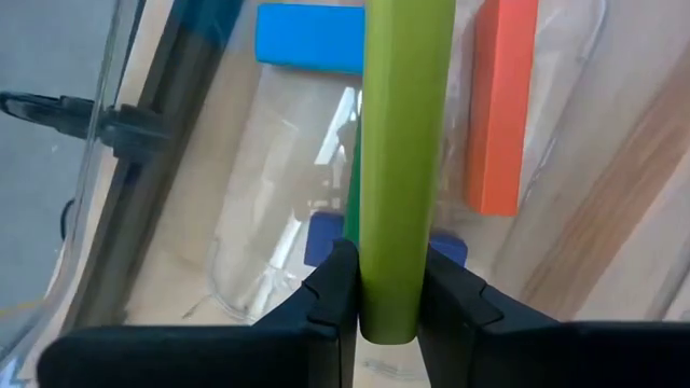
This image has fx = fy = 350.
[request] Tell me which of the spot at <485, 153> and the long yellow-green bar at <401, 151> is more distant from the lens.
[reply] The spot at <485, 153>, by depth.
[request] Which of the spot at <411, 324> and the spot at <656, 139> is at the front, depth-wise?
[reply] The spot at <411, 324>.
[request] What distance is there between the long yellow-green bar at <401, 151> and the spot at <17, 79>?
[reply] About 241 mm.
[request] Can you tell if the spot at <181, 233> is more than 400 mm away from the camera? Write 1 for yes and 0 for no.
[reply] 0
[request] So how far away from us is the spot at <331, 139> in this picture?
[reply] About 175 mm from the camera.
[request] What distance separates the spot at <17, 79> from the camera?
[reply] Close to 194 mm.
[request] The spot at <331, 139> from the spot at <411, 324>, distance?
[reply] roughly 113 mm
